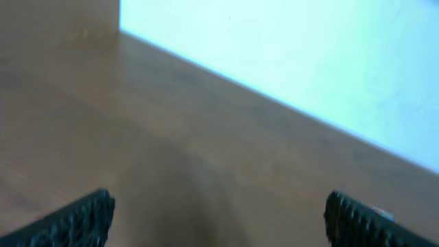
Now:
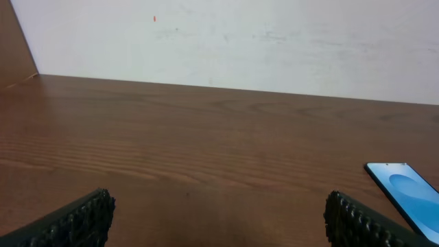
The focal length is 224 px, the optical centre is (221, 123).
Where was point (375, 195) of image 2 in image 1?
hidden
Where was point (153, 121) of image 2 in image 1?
[201, 107]
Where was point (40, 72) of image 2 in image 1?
[120, 28]
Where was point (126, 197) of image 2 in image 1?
[172, 162]
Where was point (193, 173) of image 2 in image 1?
[222, 162]
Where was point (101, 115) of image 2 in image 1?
[162, 87]
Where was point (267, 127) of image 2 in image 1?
[289, 144]
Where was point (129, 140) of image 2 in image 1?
[180, 117]
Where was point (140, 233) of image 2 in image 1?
[177, 192]
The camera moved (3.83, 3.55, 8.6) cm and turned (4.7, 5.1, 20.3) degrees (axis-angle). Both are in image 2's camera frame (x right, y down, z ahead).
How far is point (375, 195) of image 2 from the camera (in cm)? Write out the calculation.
Same point in image 1: hidden, so can't triangulate
Depth by eye ≈ 31.9 cm
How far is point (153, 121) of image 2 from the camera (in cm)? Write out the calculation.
Same point in image 1: (201, 107)
Lens distortion: small
Without the rotation = (201, 107) rotated by (-4.7, -5.1, -20.3) degrees = (180, 136)
Disparity in x = 180 - 153 = 27 px
Pixels from centre = 180 - 221 = -41 px
Depth = (focal length * move right - pixels from centre * move ahead) / disparity = (224 * 3.83 - (-41) * 8.6) / 27 = (857.92 - (-352.6)) / 27 = 1210.52 / 27 = 44.8 cm
